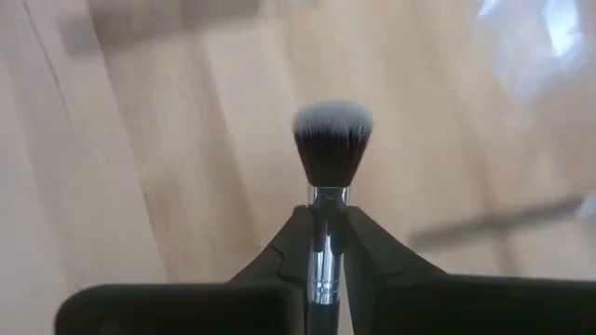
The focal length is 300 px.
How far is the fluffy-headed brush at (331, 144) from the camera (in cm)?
9.3
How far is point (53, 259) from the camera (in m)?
0.15
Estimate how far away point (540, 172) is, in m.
0.18
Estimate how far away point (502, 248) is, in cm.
17.8
